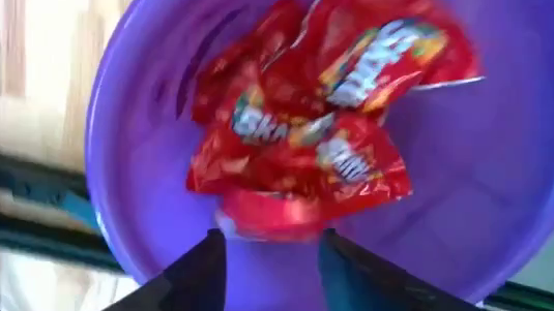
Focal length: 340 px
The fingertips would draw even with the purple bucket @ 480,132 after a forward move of 4 cm.
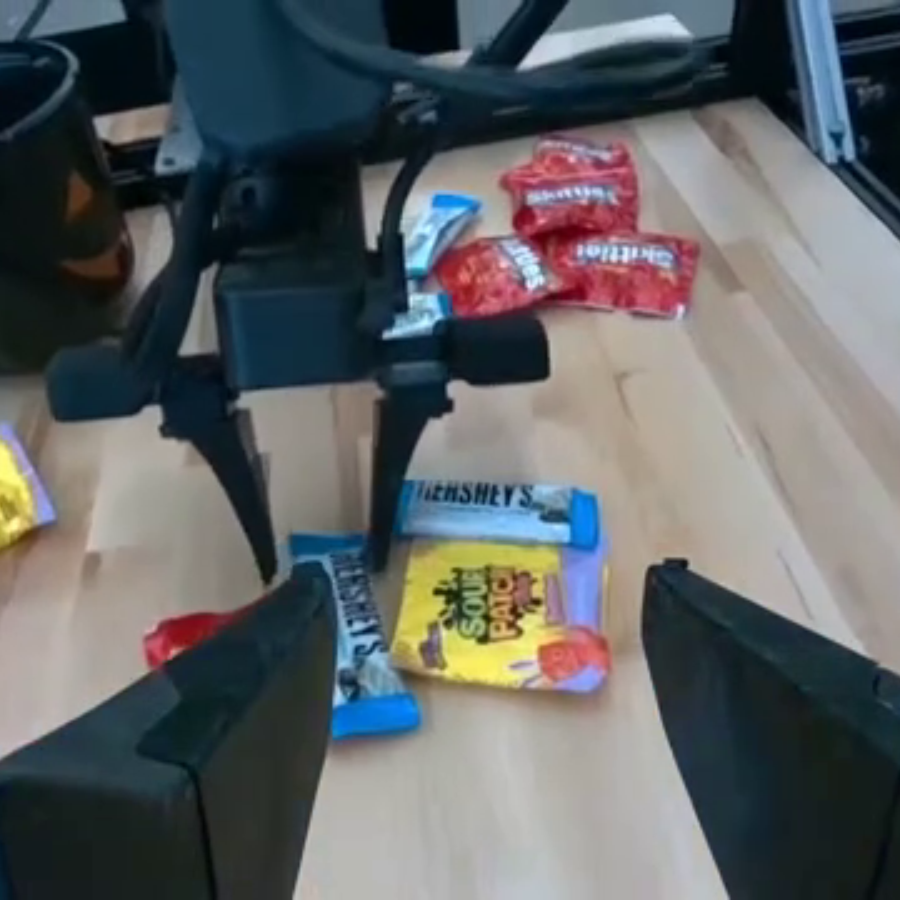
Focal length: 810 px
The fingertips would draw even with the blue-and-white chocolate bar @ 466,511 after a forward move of 22 cm.
